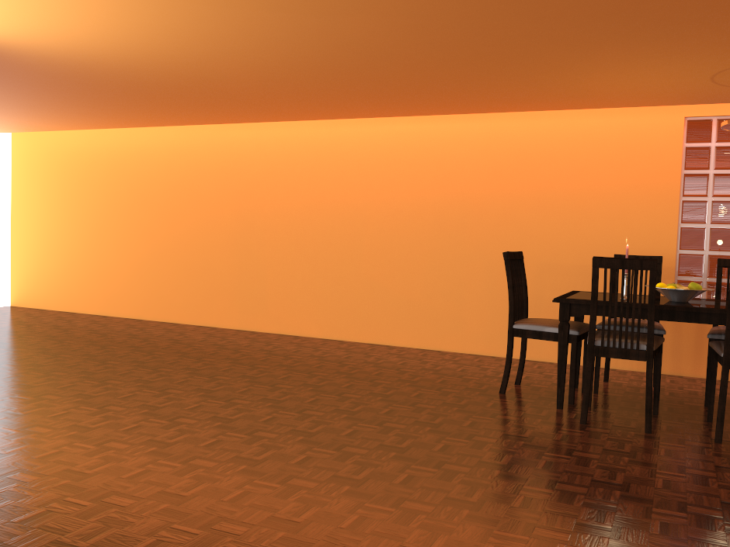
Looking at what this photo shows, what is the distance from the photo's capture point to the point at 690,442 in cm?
301

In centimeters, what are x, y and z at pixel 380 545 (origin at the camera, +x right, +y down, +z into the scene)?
(4, 76, 191)

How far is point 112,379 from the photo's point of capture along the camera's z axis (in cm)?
390

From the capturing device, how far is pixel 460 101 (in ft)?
14.0

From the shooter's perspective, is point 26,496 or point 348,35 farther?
point 348,35

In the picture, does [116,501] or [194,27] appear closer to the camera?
[116,501]

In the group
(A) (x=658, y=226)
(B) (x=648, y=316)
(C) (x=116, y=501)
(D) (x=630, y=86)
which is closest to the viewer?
(C) (x=116, y=501)

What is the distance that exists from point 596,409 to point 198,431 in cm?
201

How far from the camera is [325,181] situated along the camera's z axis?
5.64 metres

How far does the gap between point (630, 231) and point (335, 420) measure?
2.63m

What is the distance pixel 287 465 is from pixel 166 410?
0.98 m

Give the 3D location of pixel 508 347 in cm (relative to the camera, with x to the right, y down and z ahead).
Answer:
(80, 41, 384)

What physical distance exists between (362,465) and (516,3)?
178 centimetres

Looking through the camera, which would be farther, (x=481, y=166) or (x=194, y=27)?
(x=481, y=166)

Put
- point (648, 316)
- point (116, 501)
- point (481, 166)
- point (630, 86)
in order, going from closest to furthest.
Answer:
1. point (116, 501)
2. point (648, 316)
3. point (630, 86)
4. point (481, 166)

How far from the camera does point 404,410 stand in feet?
11.2

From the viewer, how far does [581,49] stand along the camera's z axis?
9.96 feet

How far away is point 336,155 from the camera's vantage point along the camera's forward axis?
559cm

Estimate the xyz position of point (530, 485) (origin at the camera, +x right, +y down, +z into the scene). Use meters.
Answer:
(0.58, 0.75, 2.42)

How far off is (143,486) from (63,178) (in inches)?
210

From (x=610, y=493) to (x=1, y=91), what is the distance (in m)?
4.32

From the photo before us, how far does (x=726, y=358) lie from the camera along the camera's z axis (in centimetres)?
302

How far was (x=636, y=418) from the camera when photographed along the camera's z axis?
11.2 feet
